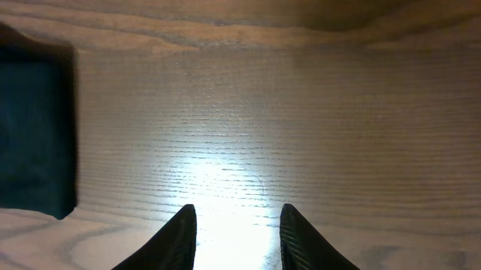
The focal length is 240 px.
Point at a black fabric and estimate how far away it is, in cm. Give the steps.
Location: (37, 124)
Edges: (38, 52), (38, 211)
Apparent size = 211 - 52 = 159 px
Physical size: about 16.3 cm
Depth = focal length * physical size / apparent size = 240 * 16.3 / 159 = 24.6 cm
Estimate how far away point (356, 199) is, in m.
0.22
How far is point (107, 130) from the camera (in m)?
0.24
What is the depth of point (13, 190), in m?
0.25
